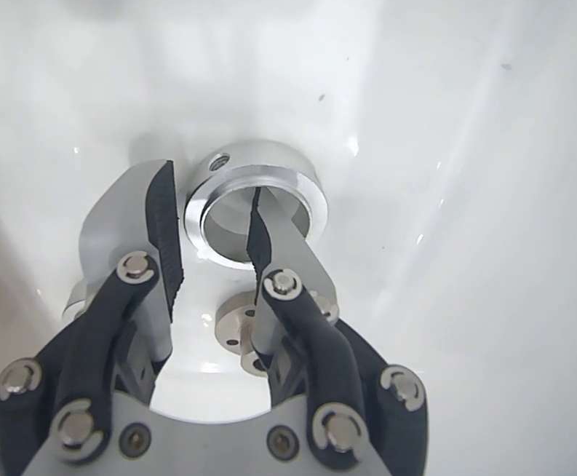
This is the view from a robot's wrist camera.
- is the spot at pixel (x=224, y=87) behind the spot at pixel (x=442, y=276) depth-wise
- No.
- I'd like to know the distance between the spot at pixel (x=361, y=76) and the spot at pixel (x=226, y=105).
- 0.041 m.
- Where along the depth axis is the spot at pixel (x=330, y=12), counting from the camera?
- 0.090 m.
- Estimate depth: the spot at pixel (x=361, y=76).
- 0.105 m.
- Determine whether the spot at pixel (x=226, y=105) is located at a distance greater than 0.06 m from the camera.
- Yes.
- Tell me how far into the scene the spot at pixel (x=313, y=28) sits, measured from the camera.
- 0.092 m.
- Please tell me the depth of the spot at pixel (x=65, y=343) as seen from the camera.
- 0.074 m.
